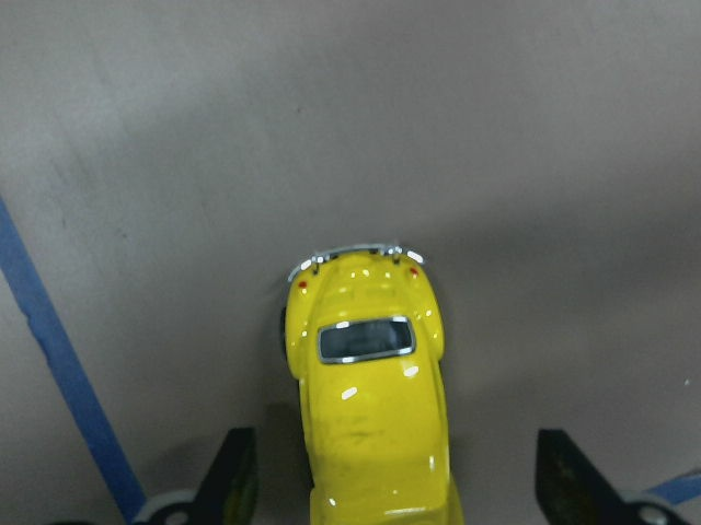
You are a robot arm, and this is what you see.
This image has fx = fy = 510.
point-to-point distance the spot at pixel column 429, row 420–the spot at pixel column 285, row 455 (centimeters): 6.3
lens-to-spot at pixel column 483, row 417 distance (centimeters): 18.0
sensor-to-spot at pixel column 306, row 194 distance (centimeters): 16.8
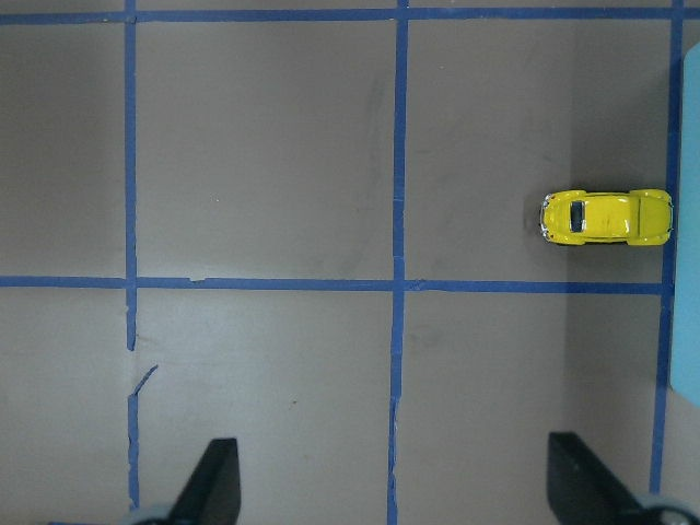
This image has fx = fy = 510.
point-to-point distance the spot at pixel column 592, row 358–the spot at pixel column 654, row 210 (centimeters): 14.0
lens-to-spot at pixel column 592, row 358 distance (centimeters): 46.1
sensor-to-spot at pixel column 106, row 417 distance (centimeters): 48.4
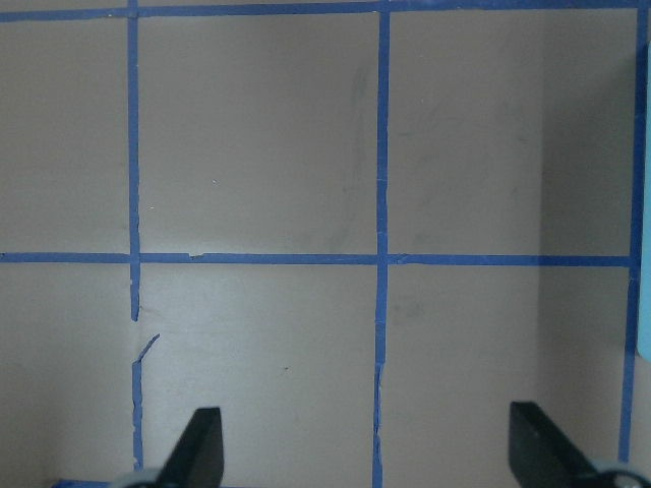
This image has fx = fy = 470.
point-to-point distance the spot at pixel column 301, row 465–the spot at pixel column 196, row 212 (centimeters): 27.7
lens-to-spot at pixel column 318, row 320 distance (centimeters): 47.0
sensor-to-spot at pixel column 118, row 332 distance (centimeters): 48.3
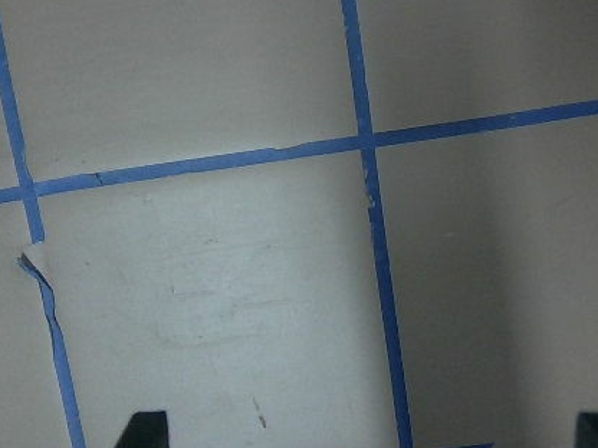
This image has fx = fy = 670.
point-to-point distance the spot at pixel column 597, row 445–the spot at pixel column 212, row 315 (centimeters): 37.7
lens-to-spot at pixel column 360, row 160 distance (centimeters): 46.5
sensor-to-spot at pixel column 212, row 315 distance (centimeters): 49.0
